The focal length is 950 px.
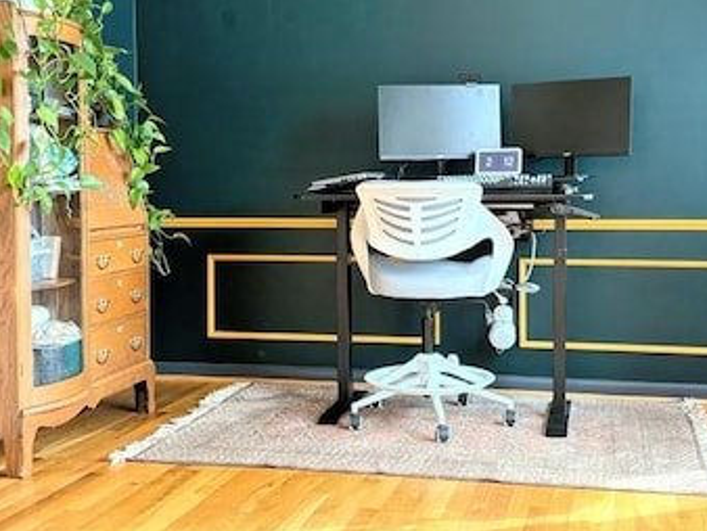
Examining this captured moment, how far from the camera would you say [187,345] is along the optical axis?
4935mm

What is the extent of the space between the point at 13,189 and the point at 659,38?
9.39 ft

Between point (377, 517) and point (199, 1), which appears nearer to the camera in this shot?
point (377, 517)

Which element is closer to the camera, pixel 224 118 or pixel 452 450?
pixel 452 450

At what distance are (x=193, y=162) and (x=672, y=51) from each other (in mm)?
2380

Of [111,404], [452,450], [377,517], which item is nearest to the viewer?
[377,517]

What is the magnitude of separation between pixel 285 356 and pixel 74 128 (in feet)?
5.89

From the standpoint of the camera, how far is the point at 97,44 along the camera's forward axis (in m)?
3.58

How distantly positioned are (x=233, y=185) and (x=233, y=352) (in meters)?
0.85

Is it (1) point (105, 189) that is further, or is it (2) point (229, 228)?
(2) point (229, 228)

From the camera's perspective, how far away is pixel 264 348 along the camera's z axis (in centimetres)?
483

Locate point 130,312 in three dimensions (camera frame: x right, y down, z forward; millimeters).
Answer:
(-911, 190, 3919)

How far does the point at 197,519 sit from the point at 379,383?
4.17 ft

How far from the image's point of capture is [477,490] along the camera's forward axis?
3037 millimetres

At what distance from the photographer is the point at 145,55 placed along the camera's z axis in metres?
4.87

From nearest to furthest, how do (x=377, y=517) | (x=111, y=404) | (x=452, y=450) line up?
(x=377, y=517) → (x=452, y=450) → (x=111, y=404)

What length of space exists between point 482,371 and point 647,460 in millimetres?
1044

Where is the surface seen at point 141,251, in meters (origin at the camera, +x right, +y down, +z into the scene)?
(-0.89, -0.06, 4.01)

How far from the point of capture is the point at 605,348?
4394 mm

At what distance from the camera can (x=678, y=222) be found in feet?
14.0

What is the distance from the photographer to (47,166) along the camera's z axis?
3284 millimetres

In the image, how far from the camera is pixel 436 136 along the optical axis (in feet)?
13.9

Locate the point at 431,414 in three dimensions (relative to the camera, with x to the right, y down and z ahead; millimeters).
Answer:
(323, 613, 3954)
